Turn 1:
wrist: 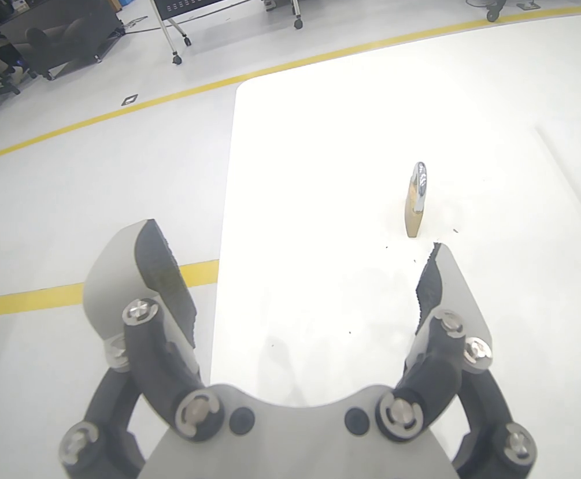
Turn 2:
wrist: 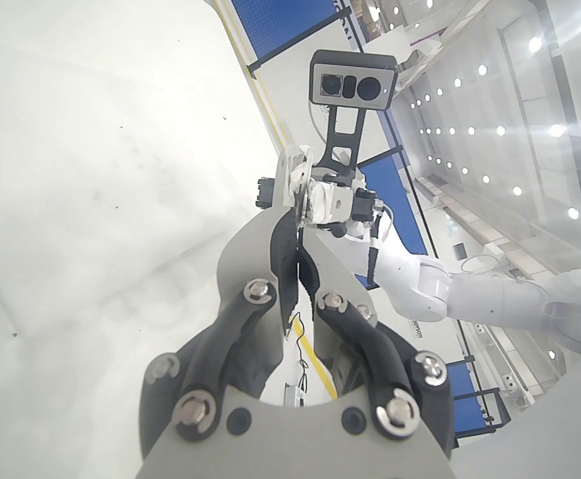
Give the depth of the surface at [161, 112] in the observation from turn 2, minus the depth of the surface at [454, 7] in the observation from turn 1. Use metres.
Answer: -1.54
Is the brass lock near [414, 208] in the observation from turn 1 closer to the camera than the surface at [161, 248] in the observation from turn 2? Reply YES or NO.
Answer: YES
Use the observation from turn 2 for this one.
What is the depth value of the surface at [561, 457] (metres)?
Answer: 0.26
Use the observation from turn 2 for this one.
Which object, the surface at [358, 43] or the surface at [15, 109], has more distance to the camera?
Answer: surface at [358, 43]
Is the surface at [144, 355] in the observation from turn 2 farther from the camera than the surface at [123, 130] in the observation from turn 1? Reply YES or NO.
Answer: NO
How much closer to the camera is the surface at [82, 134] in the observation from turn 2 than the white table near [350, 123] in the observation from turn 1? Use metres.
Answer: 0.12
